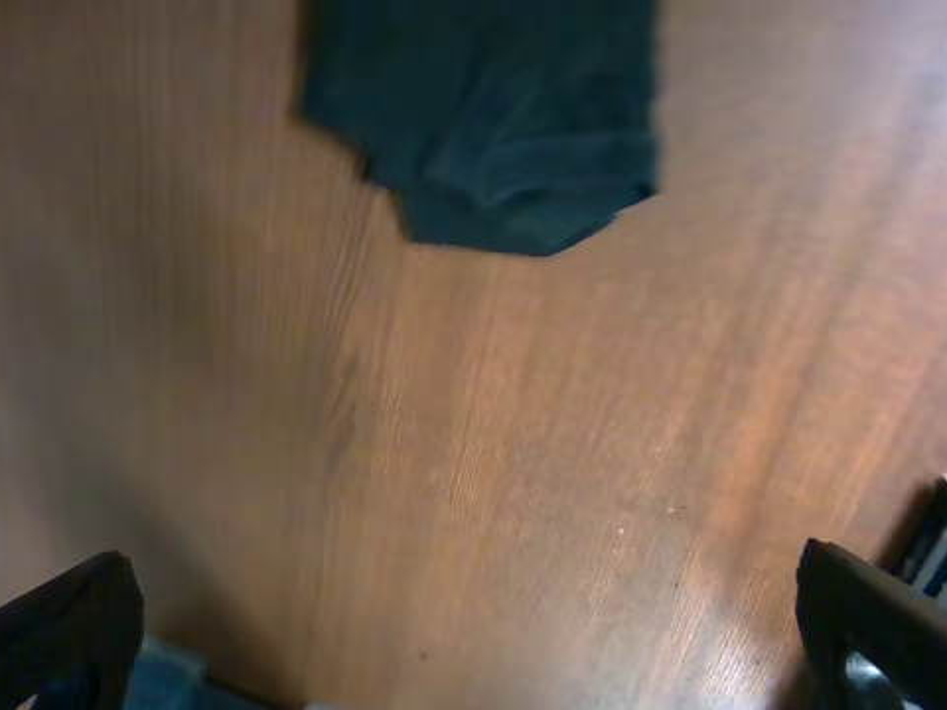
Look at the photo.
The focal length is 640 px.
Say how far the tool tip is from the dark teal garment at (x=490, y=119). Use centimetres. 24.2cm
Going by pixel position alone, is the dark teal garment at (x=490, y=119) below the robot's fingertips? no
